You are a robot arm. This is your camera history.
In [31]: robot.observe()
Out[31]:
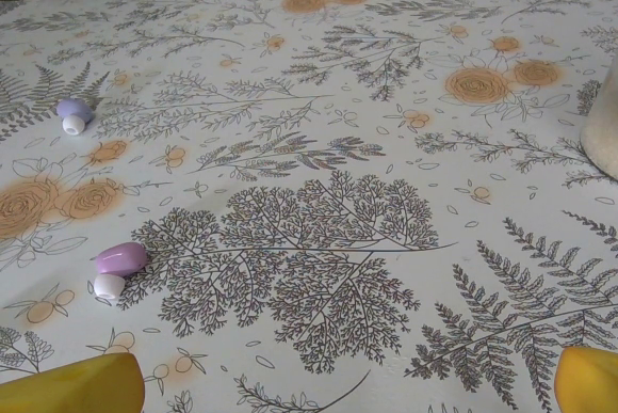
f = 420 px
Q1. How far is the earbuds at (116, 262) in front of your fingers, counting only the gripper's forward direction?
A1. 9.1 centimetres

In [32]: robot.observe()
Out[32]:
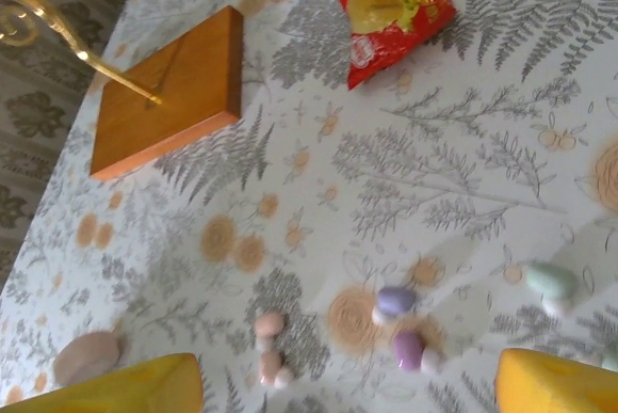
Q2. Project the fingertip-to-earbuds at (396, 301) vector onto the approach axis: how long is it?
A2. 12.2 centimetres

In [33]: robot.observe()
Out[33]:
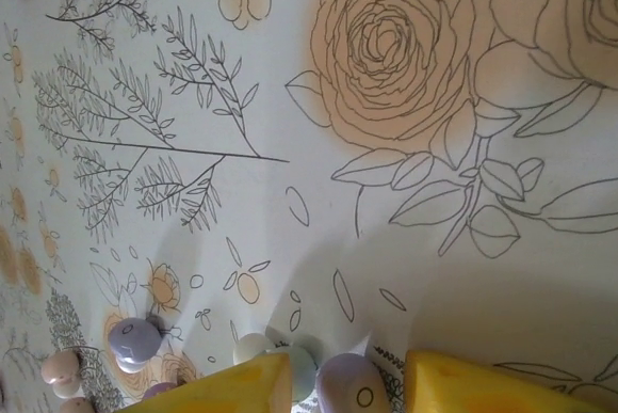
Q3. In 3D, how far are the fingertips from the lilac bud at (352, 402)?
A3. 0.6 centimetres

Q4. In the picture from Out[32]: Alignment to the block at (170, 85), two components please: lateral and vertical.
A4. left by 17.1 centimetres and up by 1.2 centimetres

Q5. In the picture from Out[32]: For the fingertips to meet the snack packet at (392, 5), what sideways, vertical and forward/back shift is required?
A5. right by 3.3 centimetres, up by 8.0 centimetres and forward by 24.1 centimetres

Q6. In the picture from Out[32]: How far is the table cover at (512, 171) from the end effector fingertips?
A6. 17.8 centimetres

